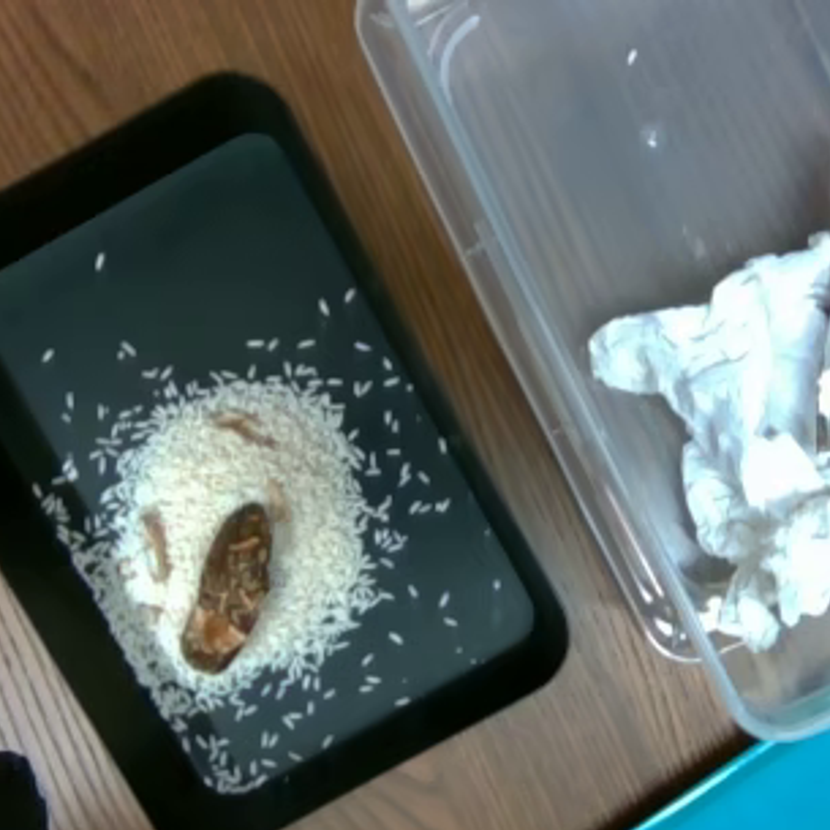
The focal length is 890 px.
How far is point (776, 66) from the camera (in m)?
0.375
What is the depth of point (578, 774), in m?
0.396
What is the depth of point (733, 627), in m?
0.345
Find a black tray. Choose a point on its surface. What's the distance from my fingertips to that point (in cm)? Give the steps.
Where the fingertips would meet: pixel (459, 805), depth: about 9.5 cm
Black tray: pixel (189, 200), depth: about 36.8 cm
Ahead = object depth - fingertip depth = 36.8 - 9.5 = 27.3 cm
Right of the fingertips: about -11.6 cm
Down from the fingertips: about -15.6 cm
Distance = sqrt(ahead^2 + right^2 + down^2) = sqrt(27.3^2 + (-11.6)^2 + (-15.6)^2) = 33.5 cm
